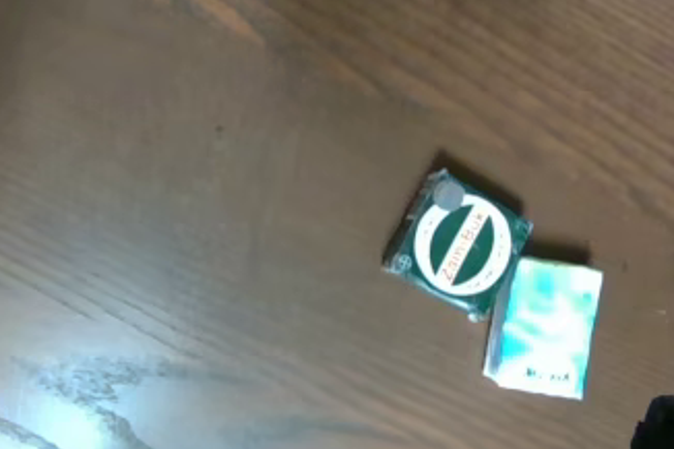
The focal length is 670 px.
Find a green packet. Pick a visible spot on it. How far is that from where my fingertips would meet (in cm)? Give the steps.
Where the fingertips would meet: pixel (301, 437), depth ≈ 9.5 cm
Green packet: pixel (455, 247), depth ≈ 37.7 cm
Forward = object depth - fingertip depth = 37.7 - 9.5 = 28.2 cm
Right of the fingertips ≈ 8.4 cm
Down from the fingertips ≈ -0.7 cm
Distance = sqrt(forward^2 + right^2 + down^2) = sqrt(28.2^2 + 8.4^2 + (-0.7)^2) = 29.4 cm
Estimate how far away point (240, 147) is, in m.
0.387
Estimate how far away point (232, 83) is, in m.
0.388
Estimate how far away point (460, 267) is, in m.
0.377
